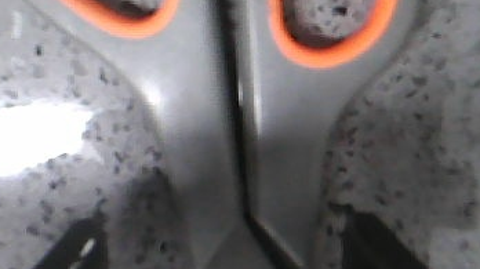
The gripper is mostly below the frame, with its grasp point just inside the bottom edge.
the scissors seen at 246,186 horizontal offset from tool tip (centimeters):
right by 0.4
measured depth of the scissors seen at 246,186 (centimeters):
13.3
